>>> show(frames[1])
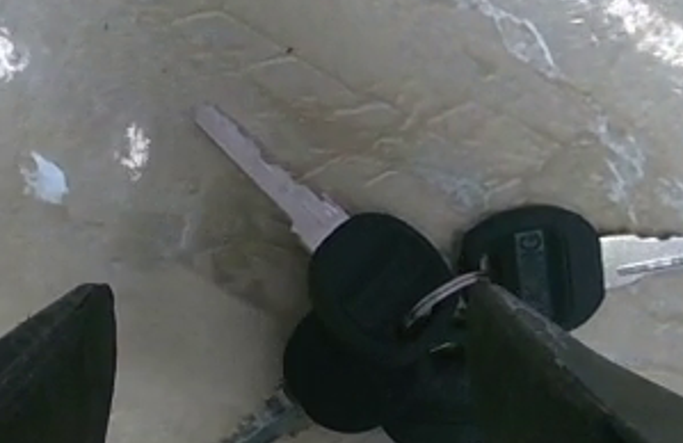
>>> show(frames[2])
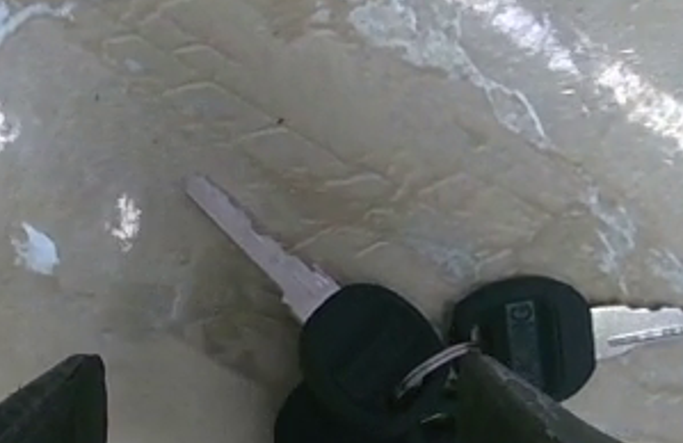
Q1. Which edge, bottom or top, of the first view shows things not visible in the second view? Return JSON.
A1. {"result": "bottom"}

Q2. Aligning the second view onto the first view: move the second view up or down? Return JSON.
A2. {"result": "up"}

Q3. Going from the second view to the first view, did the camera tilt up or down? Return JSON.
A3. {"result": "down"}

